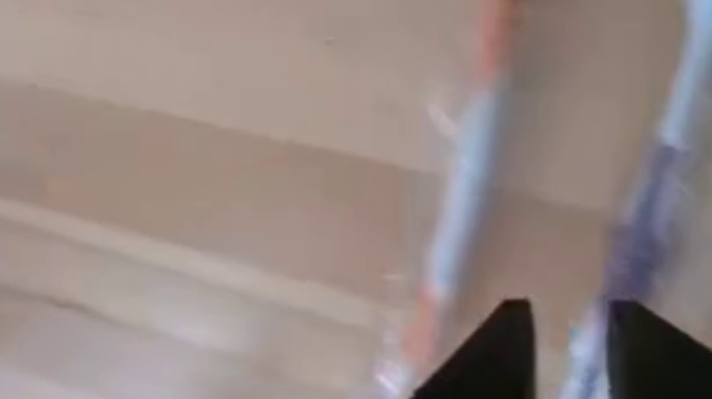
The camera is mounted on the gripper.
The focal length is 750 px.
Question: Give me the depth of the spot at pixel 643,360. Give it in centimeters. Answer in JSON.
Answer: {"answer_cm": 8.1}

Question: Let me check the distance from the spot at pixel 569,186 to the spot at pixel 404,22. Give it in centimeters. Answer in JSON.
Answer: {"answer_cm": 5.2}

Question: What's the distance to the spot at pixel 346,251 from the camera position, in centimeters? Answer in JSON.
Answer: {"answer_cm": 21.5}

Question: Which sits closer to the camera, the spot at pixel 404,22 or the spot at pixel 485,356, in this frame? Answer in JSON.
Answer: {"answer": "spot at pixel 485,356"}

Question: In three-dimensional space, how far apart are the spot at pixel 643,360 and the spot at pixel 298,105, in centimeters? Answer in JSON.
Answer: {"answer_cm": 13.1}

Question: i need the depth for the spot at pixel 45,15
Give it in centimeters. Answer in JSON.
Answer: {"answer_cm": 22.4}

